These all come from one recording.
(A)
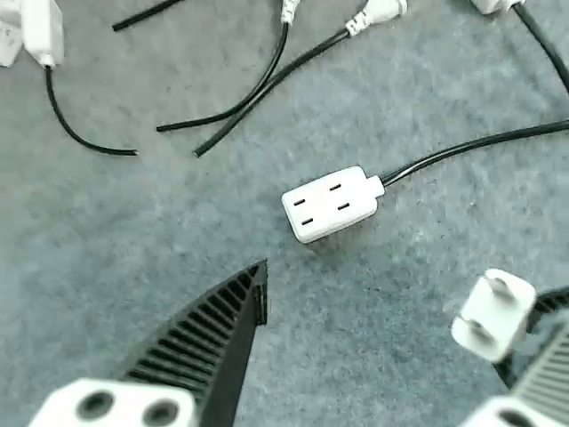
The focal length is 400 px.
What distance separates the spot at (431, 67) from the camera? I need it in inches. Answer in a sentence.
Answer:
The scene depth at the spot at (431, 67) is 9.8 inches.
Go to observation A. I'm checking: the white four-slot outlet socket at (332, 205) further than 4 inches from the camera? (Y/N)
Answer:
Y
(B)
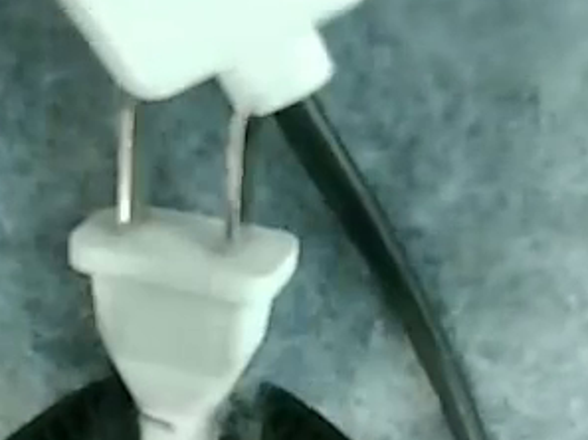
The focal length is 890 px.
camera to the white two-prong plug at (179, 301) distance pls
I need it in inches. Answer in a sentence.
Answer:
In this image, the depth of the white two-prong plug at (179, 301) is roughly 4.3 inches.
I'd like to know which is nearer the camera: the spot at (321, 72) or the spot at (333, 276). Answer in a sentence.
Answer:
Of the spot at (333, 276) and the spot at (321, 72), the one nearer the lens is the spot at (321, 72).
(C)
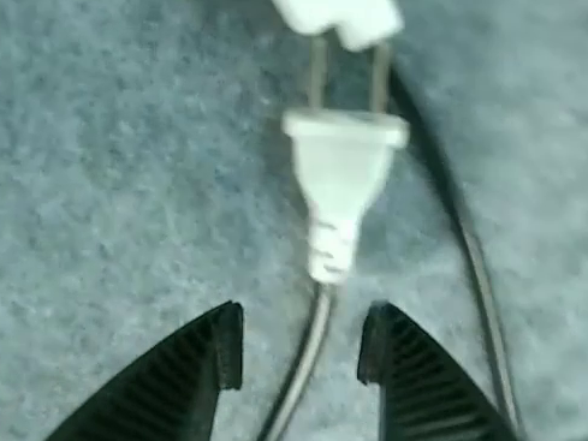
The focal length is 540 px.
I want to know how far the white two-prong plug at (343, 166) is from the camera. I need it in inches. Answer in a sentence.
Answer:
By my estimate, the white two-prong plug at (343, 166) is 4.4 inches from the camera.
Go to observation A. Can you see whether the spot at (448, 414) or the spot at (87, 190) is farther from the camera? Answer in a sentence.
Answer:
Checking the spot at (448, 414) against the spot at (87, 190), the farther from the camera turns out to be the spot at (87, 190).
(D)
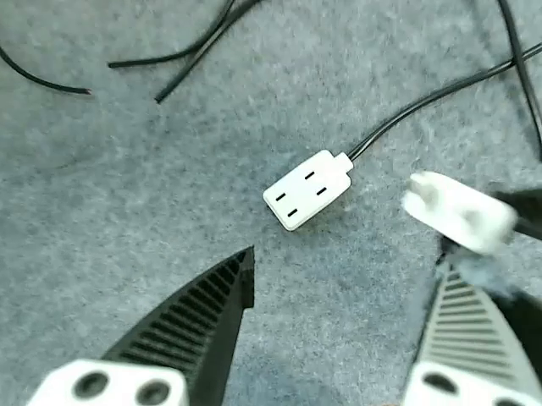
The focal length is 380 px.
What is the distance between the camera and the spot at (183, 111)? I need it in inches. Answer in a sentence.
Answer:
The distance from the camera to the spot at (183, 111) is 10.0 inches.
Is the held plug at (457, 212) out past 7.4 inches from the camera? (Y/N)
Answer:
N
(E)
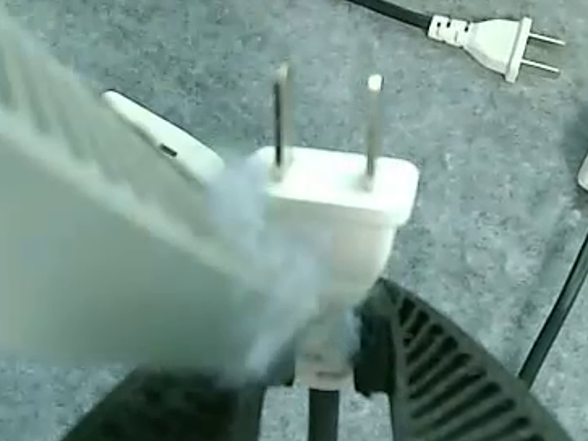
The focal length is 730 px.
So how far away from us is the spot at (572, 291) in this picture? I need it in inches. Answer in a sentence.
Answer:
The range from the camera to the spot at (572, 291) is 9.1 inches.
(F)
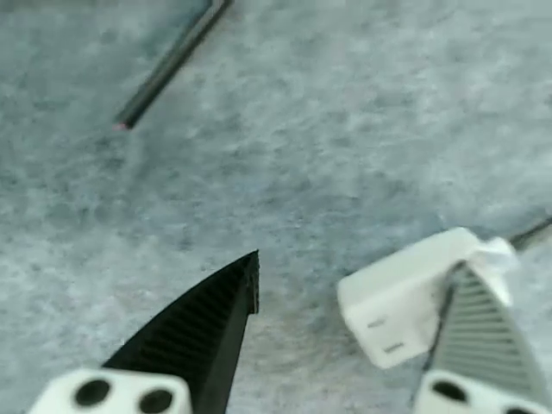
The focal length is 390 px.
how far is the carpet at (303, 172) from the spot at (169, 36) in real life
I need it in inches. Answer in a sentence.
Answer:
The vector from the spot at (169, 36) to the carpet at (303, 172) has a length of 1.9 inches.
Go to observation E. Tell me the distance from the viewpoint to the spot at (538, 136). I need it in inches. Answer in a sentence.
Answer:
Along the camera's viewing axis, the spot at (538, 136) is 10.5 inches out.
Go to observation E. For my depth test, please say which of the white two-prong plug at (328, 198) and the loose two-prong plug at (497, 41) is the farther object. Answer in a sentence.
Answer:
Comparing how far the white two-prong plug at (328, 198) and the loose two-prong plug at (497, 41) are from the camera, the farther is the loose two-prong plug.
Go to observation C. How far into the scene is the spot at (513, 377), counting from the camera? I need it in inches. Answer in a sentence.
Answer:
The depth of the spot at (513, 377) is 5.7 inches.
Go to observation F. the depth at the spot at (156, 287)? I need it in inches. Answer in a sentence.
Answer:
Relative to the camera, the spot at (156, 287) sits at a depth of 5.2 inches.
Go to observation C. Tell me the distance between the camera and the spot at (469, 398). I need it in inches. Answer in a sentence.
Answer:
From the lens, the spot at (469, 398) is about 3.7 inches away.
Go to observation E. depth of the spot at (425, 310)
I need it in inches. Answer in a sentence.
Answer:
The spot at (425, 310) appears at a camera distance of 4.5 inches.
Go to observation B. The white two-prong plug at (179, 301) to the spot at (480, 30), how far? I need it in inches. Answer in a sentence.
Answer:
The vector from the white two-prong plug at (179, 301) to the spot at (480, 30) has a length of 2.2 inches.
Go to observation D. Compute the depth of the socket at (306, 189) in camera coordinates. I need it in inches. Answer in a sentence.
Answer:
The socket at (306, 189) sits 9.0 inches from the camera.
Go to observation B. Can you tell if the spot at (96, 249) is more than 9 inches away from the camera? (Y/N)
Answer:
N
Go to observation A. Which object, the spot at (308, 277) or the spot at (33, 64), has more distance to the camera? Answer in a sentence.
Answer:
Measured from the camera, the farther of the spot at (308, 277) and the spot at (33, 64) is the spot at (33, 64).
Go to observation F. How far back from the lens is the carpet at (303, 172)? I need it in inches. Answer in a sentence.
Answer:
Looking through the camera, the carpet at (303, 172) is about 4.4 inches away.
